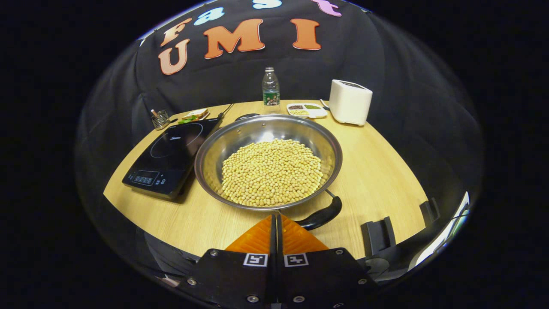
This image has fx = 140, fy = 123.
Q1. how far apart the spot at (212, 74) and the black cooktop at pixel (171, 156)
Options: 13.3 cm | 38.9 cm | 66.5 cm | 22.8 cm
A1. 66.5 cm

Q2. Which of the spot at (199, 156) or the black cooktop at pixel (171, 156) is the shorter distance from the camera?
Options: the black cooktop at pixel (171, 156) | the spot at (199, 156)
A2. the spot at (199, 156)

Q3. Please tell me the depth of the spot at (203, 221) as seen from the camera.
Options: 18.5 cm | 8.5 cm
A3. 18.5 cm

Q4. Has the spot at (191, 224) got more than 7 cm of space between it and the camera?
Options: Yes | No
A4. Yes

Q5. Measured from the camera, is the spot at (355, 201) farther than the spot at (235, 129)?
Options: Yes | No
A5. No

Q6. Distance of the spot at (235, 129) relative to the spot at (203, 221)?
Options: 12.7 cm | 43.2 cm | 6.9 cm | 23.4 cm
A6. 23.4 cm

